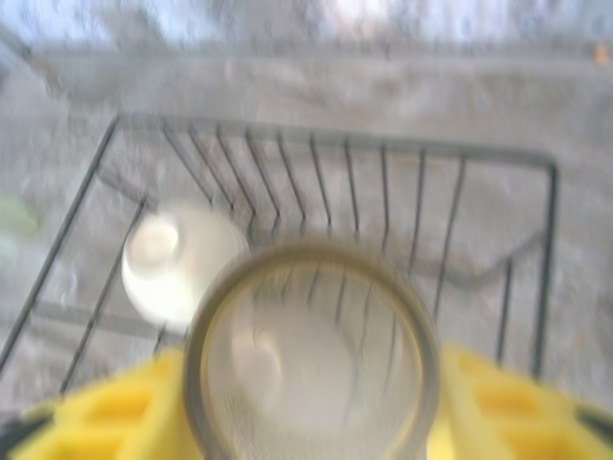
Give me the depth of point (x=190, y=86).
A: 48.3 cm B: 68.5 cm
A: 48.3 cm
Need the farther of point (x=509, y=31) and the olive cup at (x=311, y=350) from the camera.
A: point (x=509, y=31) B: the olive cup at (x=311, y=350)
A: point (x=509, y=31)
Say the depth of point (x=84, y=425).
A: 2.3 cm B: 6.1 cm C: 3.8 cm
B: 6.1 cm
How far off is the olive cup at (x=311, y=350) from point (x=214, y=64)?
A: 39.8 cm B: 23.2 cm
A: 39.8 cm
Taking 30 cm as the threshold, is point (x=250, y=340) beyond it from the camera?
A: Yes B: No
B: No
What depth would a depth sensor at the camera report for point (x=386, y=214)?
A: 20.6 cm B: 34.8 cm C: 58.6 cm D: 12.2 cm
B: 34.8 cm
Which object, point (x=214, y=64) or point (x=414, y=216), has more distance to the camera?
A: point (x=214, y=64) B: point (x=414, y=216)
A: point (x=214, y=64)
